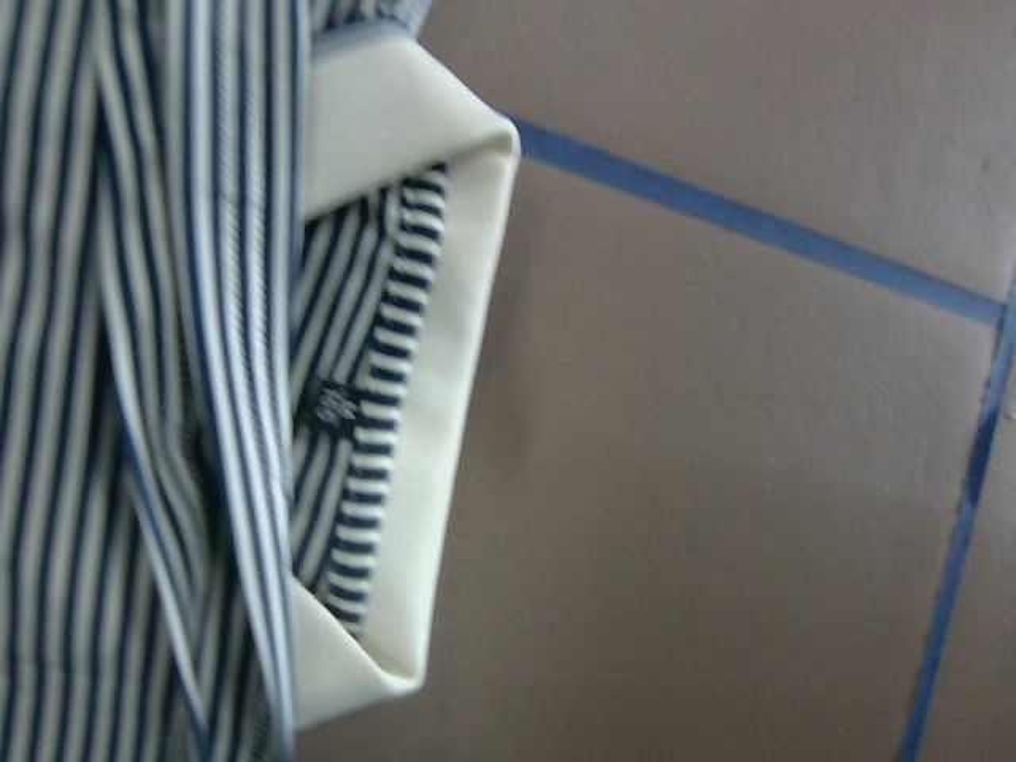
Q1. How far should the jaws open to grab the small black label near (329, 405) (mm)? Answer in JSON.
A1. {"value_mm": 15}

